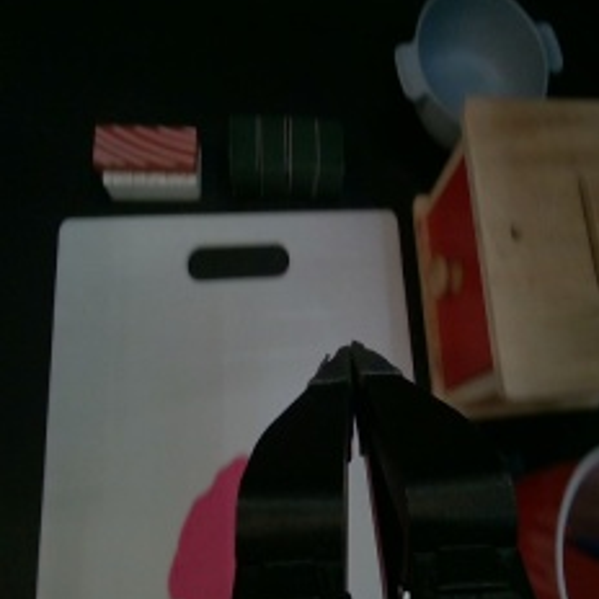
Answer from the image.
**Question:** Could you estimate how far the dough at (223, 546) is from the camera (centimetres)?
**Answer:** approximately 29.8 centimetres

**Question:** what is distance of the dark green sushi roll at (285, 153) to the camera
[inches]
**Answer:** approximately 13.8 inches

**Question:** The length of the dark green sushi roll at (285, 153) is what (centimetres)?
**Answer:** approximately 10.1 centimetres

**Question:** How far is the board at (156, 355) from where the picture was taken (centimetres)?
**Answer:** approximately 32.2 centimetres

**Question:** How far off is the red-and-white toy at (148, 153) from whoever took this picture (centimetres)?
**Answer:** approximately 33.3 centimetres

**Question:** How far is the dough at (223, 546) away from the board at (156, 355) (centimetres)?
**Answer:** approximately 12.3 centimetres

